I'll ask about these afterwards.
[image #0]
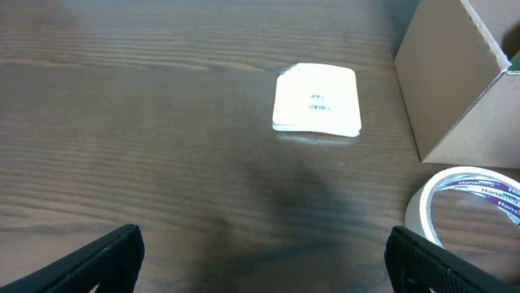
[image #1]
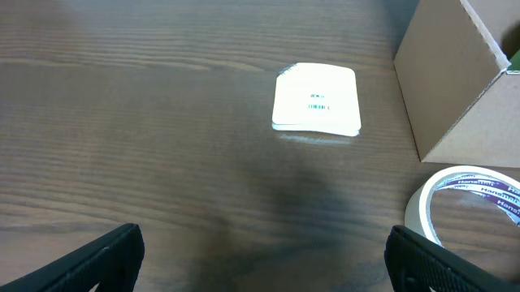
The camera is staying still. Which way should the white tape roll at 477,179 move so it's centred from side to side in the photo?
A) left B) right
A

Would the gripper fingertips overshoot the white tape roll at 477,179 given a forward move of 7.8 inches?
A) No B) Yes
B

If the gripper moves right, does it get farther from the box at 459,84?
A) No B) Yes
A

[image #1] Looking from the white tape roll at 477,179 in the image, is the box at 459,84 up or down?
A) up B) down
A

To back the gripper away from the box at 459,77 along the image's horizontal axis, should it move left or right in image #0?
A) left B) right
A

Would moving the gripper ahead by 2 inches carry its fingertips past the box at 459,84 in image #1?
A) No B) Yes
A

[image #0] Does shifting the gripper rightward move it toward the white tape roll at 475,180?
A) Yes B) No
A

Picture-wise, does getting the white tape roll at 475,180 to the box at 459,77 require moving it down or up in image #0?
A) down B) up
B

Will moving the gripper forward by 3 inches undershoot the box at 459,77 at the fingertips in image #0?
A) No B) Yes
B

